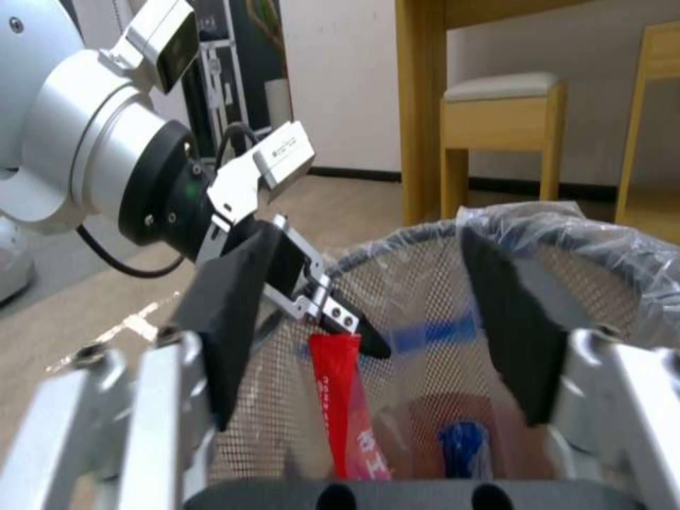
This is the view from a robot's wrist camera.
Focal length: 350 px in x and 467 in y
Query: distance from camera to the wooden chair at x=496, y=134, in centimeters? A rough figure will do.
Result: Around 111 centimeters.
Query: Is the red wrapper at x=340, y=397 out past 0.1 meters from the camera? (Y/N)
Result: Y.
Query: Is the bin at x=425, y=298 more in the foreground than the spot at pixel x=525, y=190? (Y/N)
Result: Y.
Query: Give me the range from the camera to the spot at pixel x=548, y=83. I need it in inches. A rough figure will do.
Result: Around 40 inches.
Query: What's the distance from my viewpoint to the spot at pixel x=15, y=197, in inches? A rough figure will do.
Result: Around 8 inches.
